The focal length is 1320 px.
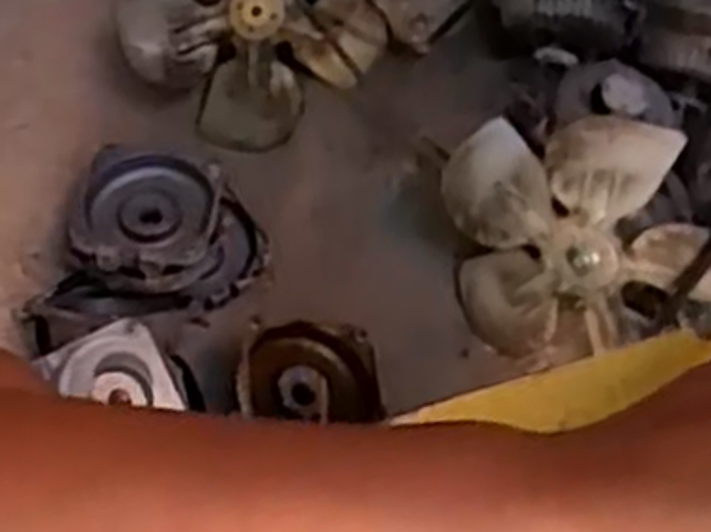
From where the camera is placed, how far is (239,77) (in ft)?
2.941

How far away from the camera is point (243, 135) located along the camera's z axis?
889mm

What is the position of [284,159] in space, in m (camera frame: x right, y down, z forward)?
(-0.049, -0.074, 0.910)

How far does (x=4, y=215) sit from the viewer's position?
863 mm

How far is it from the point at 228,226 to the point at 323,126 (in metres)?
0.148

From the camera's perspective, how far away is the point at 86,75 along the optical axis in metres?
0.924

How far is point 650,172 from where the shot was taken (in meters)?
0.748

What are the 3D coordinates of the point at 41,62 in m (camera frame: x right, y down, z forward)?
(-0.227, -0.147, 0.930)

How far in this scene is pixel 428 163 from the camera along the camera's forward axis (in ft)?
2.902

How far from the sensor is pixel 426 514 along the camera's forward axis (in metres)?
0.247

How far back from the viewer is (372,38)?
0.908m

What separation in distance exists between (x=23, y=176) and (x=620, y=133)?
0.396m

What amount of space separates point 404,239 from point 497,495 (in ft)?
2.121

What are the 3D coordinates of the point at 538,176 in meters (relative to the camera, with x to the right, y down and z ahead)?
(0.107, -0.053, 0.789)

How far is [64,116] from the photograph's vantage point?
0.905 metres
